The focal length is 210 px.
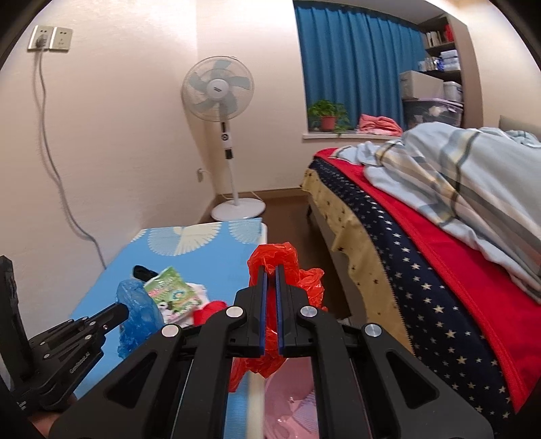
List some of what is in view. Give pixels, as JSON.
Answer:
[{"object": "red bag", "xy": [287, 270]}]

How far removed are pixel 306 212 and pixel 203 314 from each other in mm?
1173

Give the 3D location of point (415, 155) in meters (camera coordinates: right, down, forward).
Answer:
(0.359, -0.165, 0.406)

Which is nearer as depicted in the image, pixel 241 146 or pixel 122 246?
pixel 122 246

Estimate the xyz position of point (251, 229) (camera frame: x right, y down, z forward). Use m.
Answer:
(-0.055, 0.020, 0.599)

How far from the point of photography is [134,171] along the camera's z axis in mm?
634

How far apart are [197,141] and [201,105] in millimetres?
290

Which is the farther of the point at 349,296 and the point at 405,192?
the point at 349,296

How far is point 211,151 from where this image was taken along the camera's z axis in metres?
1.511

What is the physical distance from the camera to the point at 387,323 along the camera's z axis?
307 mm

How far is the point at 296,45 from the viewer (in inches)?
44.22

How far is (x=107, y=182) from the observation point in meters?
0.490

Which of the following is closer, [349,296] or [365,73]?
[349,296]

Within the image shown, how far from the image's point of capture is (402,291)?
0.257 metres

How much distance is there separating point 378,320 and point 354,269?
0.498 feet

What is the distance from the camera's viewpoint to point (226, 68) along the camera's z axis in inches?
37.49

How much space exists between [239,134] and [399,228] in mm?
1383

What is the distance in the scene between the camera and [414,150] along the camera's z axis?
41.4 cm
